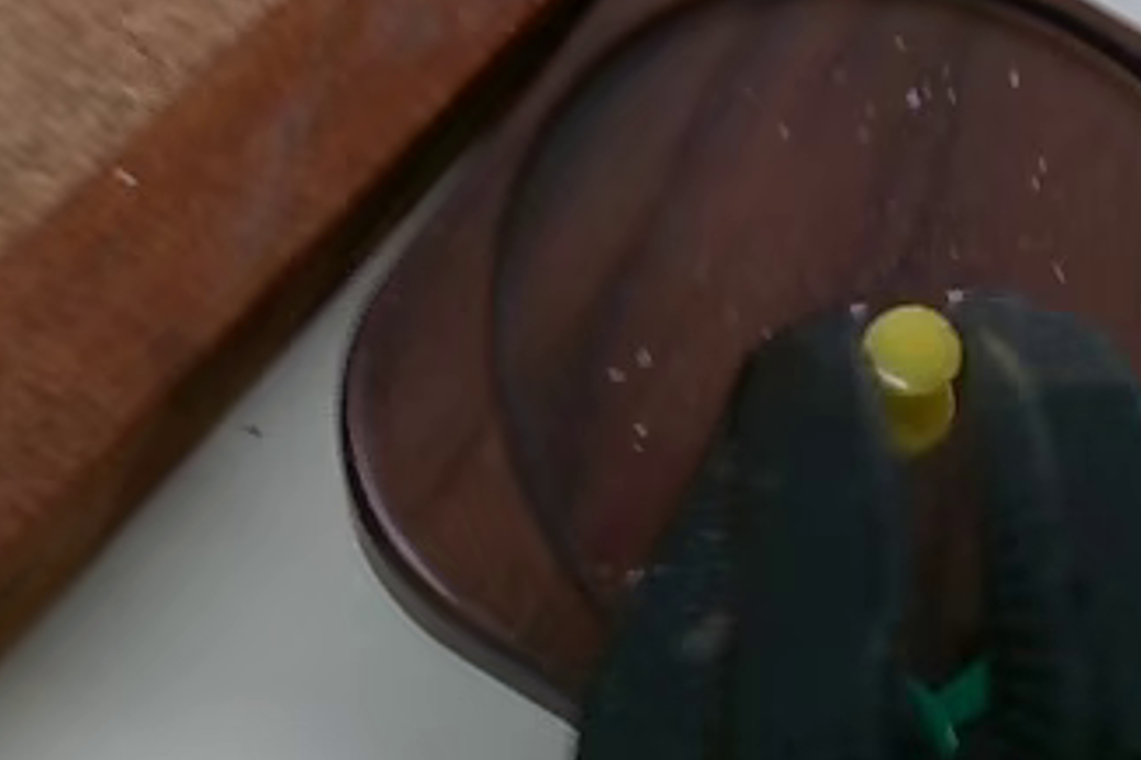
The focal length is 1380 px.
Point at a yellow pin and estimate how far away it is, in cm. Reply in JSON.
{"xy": [908, 358], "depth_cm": 9.5}
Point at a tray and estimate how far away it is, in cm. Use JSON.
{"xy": [729, 183], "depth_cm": 13.0}
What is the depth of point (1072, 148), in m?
0.142
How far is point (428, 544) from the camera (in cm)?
10.7
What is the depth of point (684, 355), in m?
0.120
